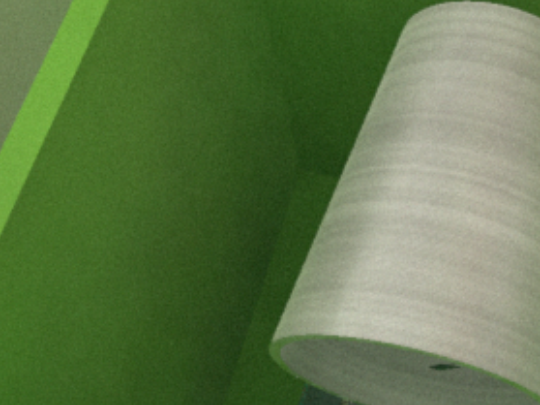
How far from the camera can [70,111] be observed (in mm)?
253

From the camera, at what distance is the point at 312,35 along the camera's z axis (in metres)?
0.384

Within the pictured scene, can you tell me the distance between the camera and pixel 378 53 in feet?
1.251

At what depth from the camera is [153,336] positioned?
33.9 cm

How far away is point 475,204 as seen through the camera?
0.262m

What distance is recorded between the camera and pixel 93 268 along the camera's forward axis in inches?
11.18
